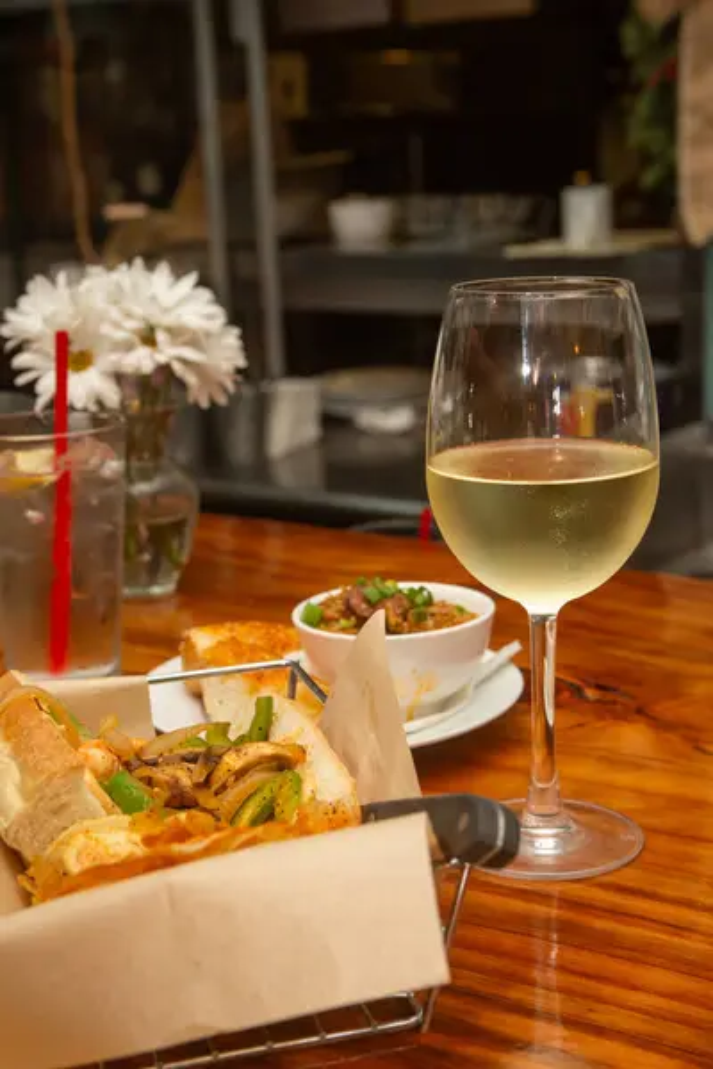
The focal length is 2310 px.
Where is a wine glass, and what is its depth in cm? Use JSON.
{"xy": [544, 492], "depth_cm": 80.6}
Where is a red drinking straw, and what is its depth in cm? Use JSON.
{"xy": [61, 519], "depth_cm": 106.2}
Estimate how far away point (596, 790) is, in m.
0.894
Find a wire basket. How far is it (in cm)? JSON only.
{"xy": [325, 1021], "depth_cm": 70.9}
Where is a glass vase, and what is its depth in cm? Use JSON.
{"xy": [155, 490], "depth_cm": 123.9}
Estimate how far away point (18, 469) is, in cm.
105.3
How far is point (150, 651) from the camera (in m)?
1.103
